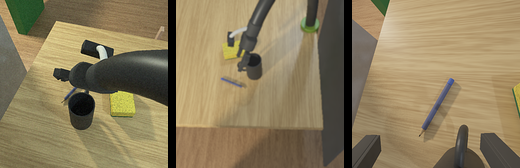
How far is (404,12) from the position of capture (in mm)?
320

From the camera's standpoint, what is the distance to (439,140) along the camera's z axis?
8.26 inches

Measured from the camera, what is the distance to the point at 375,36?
1511 mm

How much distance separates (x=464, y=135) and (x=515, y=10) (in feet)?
0.840

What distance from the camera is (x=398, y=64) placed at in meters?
0.279

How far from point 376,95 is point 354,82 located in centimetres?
43.1

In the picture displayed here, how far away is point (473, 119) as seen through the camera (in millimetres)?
204

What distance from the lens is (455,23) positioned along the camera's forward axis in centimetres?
26.6

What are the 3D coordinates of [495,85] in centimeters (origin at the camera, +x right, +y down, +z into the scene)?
(10.1, 0.2, 20.9)

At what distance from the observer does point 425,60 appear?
26.2cm

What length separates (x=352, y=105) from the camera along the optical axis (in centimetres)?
60.1

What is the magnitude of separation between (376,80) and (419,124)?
0.150 m

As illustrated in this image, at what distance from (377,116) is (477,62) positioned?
23.5 cm

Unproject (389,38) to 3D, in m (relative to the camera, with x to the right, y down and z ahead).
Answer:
(-0.120, -0.117, 0.310)

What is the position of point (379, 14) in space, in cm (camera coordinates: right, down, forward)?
(-75.9, -92.6, 160.2)

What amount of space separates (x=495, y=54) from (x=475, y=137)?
0.491ft

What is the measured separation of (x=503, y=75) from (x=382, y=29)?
31.5cm

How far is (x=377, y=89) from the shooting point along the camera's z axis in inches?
10.85
